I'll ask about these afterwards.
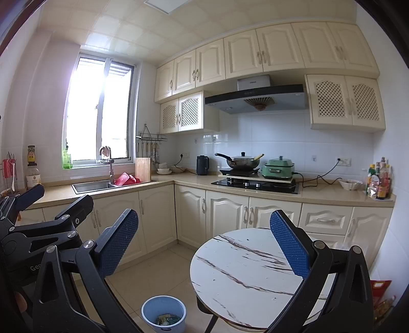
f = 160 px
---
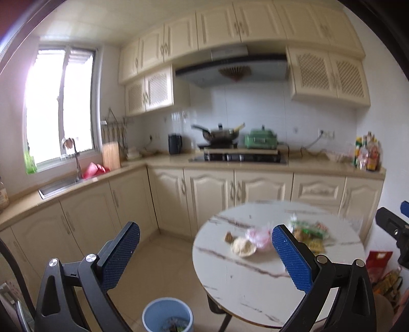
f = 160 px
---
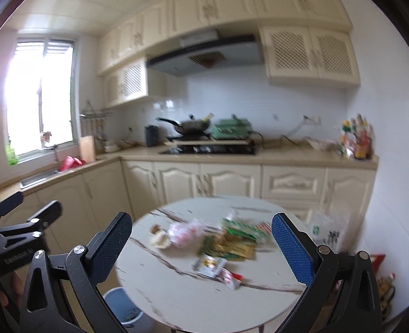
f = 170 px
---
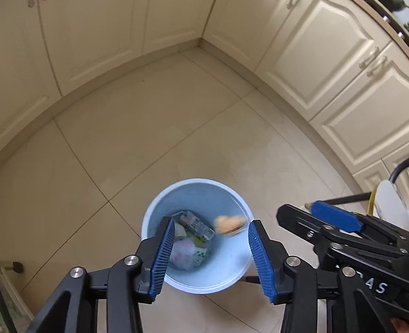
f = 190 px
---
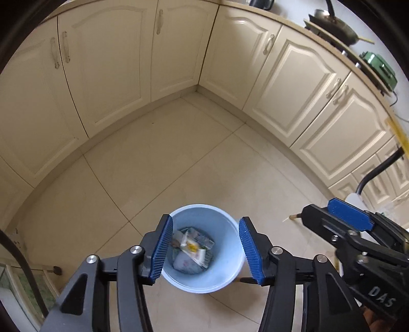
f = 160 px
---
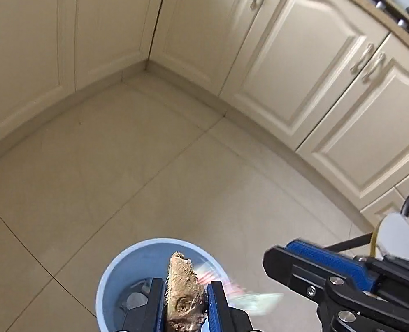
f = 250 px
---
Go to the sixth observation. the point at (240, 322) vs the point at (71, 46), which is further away the point at (71, 46)
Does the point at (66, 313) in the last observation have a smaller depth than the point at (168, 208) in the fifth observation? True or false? true
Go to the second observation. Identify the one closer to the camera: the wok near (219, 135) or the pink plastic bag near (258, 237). the pink plastic bag
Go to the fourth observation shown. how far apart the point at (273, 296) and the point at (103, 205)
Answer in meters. around 0.7 m
